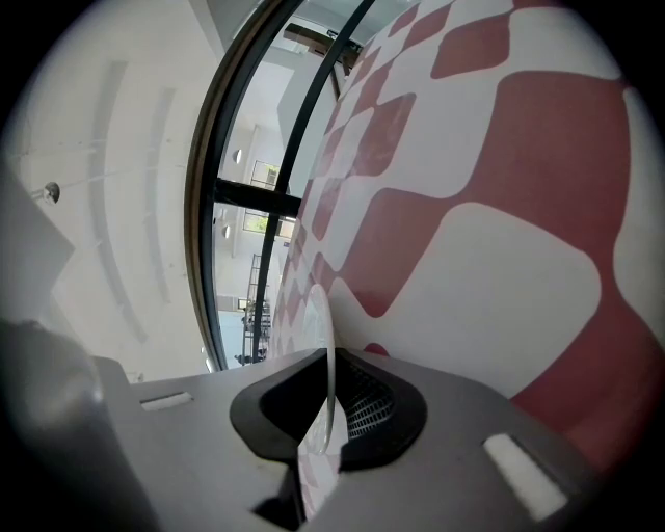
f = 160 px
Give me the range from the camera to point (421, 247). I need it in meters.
It's roughly 0.076 m from the lens.
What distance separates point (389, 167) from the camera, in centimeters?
Roughly 10.2 cm.
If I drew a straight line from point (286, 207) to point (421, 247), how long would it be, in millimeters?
The distance is about 382 mm.
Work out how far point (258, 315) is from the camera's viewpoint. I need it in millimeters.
That's 571 mm.
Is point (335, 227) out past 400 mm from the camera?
No
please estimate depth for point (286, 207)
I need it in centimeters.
38.5 cm, roughly.
